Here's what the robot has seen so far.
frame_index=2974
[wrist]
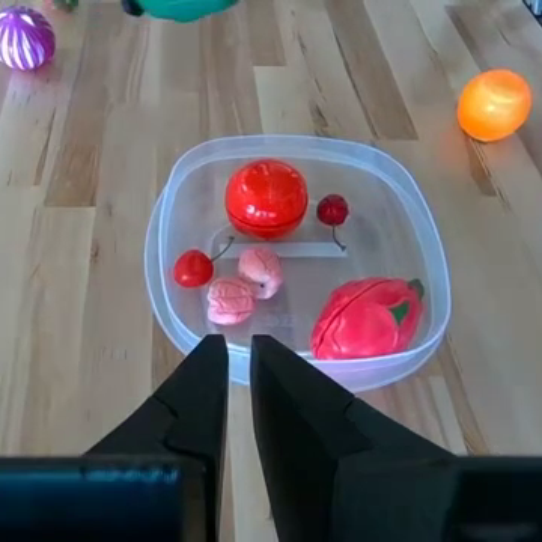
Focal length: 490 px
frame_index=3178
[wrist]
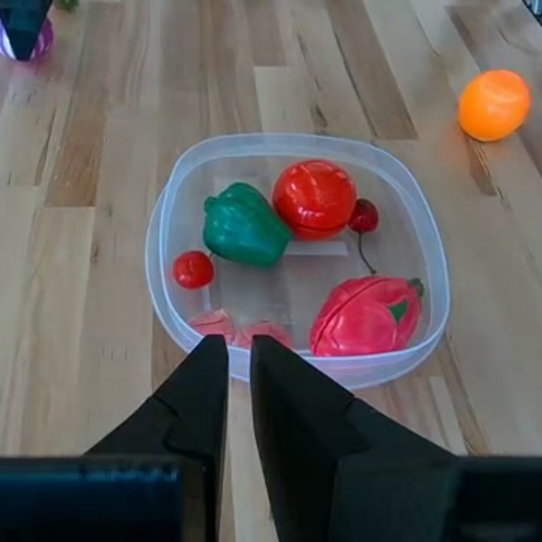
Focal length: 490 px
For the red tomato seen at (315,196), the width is 2 inches.
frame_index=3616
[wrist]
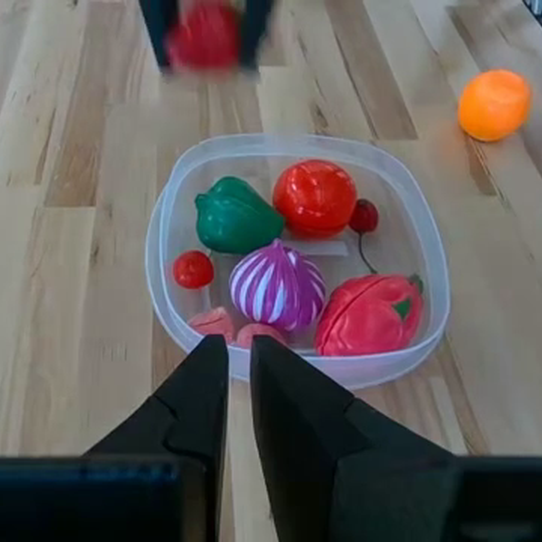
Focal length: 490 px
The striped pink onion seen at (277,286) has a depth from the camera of 11 inches.
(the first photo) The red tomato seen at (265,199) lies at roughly 12 inches from the camera.
